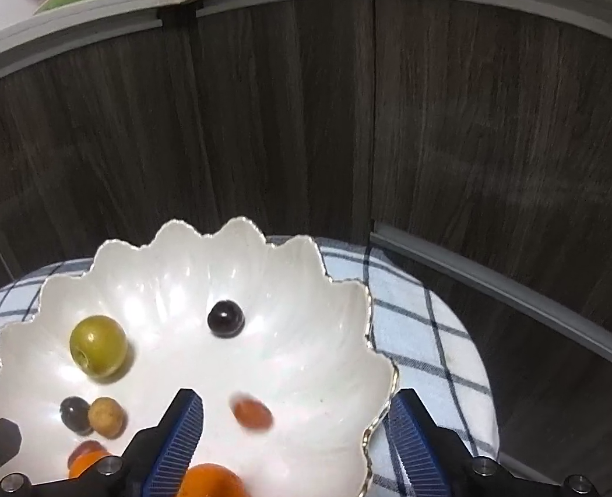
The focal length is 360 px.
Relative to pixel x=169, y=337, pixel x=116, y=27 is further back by 17.7 cm.
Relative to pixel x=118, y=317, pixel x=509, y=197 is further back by 7.4 cm.
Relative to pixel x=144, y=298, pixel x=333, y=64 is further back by 13.1 cm.
